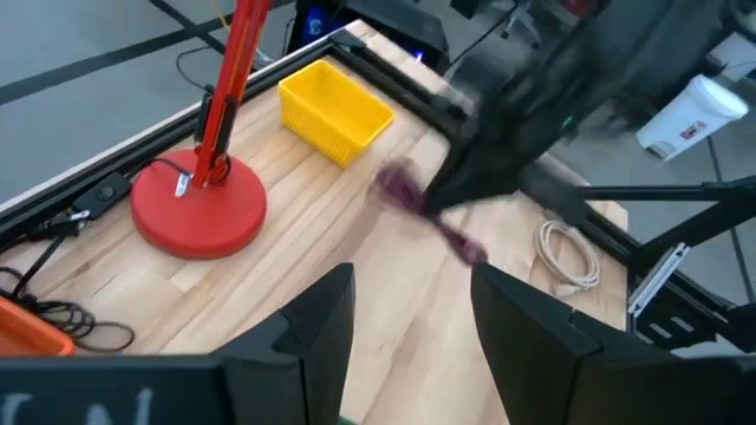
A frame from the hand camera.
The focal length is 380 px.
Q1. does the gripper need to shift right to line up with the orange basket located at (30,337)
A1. No

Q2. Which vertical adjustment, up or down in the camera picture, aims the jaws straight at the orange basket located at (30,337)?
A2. Down

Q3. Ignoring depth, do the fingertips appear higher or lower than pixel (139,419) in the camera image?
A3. Higher

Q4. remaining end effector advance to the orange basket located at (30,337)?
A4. 15.5 cm

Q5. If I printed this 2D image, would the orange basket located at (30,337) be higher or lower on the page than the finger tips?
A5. Lower

